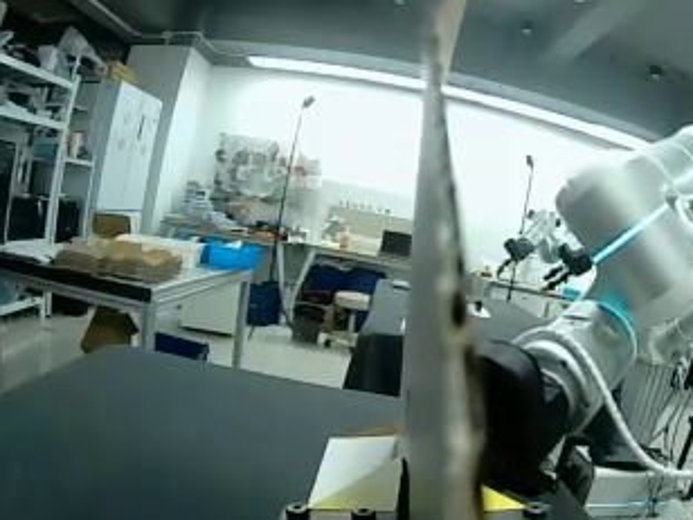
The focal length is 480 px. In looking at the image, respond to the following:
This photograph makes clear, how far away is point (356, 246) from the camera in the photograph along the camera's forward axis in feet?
14.649

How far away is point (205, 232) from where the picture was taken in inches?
171.25

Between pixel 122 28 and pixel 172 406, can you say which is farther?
pixel 122 28

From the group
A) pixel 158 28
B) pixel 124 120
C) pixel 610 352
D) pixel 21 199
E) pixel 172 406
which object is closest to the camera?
pixel 610 352

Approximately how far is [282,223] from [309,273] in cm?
61.5

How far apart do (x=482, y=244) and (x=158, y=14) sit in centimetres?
390.5

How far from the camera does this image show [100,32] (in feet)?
12.018

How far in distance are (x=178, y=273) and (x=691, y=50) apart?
4.516 m

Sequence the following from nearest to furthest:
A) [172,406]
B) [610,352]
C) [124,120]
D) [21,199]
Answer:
[610,352] → [172,406] → [21,199] → [124,120]

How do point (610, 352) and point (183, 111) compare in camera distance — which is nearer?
point (610, 352)

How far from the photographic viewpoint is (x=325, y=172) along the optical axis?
15.357 ft

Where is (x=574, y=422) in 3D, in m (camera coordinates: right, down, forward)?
(0.203, 0.145, 0.372)

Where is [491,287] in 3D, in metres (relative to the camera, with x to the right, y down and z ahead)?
(1.211, 0.221, 3.832)

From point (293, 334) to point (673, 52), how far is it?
4364 mm

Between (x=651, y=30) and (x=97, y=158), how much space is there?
4736 millimetres

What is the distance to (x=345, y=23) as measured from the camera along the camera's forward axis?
13.790 feet

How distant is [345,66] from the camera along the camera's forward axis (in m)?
4.392

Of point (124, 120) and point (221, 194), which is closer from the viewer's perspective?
point (124, 120)

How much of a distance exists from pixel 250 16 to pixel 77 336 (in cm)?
333.9

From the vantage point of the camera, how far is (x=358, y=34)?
13.787ft

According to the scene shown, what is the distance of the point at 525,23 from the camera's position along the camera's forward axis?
154.20 inches

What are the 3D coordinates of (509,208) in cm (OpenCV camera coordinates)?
(164.0, -54.4, 459.2)

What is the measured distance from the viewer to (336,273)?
4.116 metres
